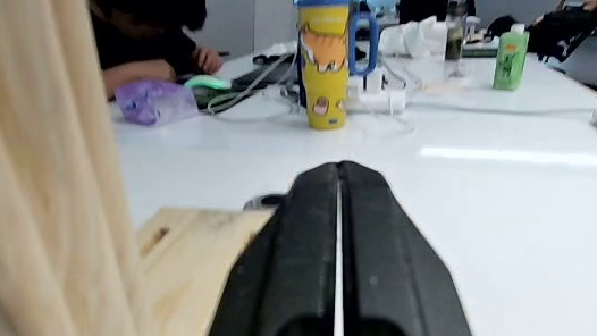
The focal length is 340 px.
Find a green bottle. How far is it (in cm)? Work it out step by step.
Pixel: (513, 42)
Edges: (506, 88), (516, 24)
Size in pixels = sqrt((516 - 506)^2 + (88 - 24)^2) = 65 px
Real size: about 14.0 cm
Depth = focal length * real size / size in pixels = 340 * 14.0 / 65 = 73.2 cm
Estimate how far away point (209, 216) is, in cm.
32.3
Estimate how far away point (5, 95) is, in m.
0.066
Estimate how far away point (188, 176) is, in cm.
45.6
